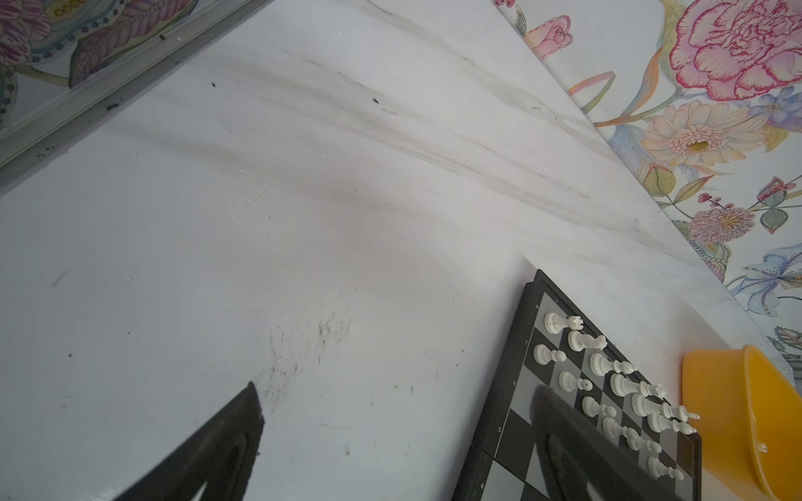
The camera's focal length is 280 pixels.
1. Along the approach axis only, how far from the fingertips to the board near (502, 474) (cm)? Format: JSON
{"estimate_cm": 5.3}
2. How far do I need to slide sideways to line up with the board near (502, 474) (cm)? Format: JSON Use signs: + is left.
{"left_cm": -8.0}
